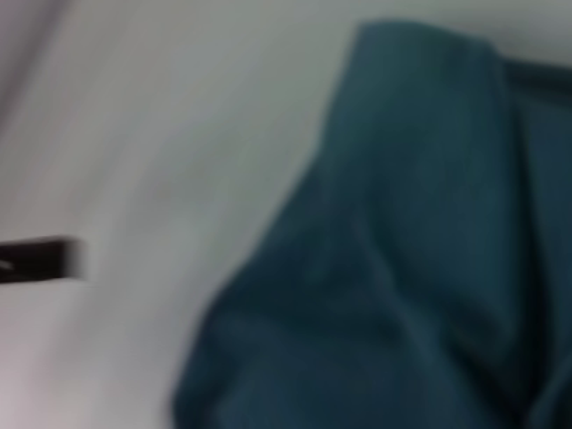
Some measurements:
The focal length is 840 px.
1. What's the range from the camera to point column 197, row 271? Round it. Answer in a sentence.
The distance from the camera to point column 197, row 271 is 49 centimetres.
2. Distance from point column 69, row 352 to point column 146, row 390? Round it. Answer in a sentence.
The Euclidean distance from point column 146, row 390 to point column 69, row 352 measures 9 centimetres.
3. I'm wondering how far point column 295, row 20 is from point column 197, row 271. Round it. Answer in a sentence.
Taking depth into account, point column 197, row 271 and point column 295, row 20 are 16 centimetres apart.
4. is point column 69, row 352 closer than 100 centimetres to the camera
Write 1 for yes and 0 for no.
1
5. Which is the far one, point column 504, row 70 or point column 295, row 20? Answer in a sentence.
Comparing point column 504, row 70 with point column 295, row 20, the object at greater depth is point column 295, row 20.
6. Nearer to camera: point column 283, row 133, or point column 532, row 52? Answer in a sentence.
Measured from the camera, the closer of point column 283, row 133 and point column 532, row 52 is point column 532, row 52.
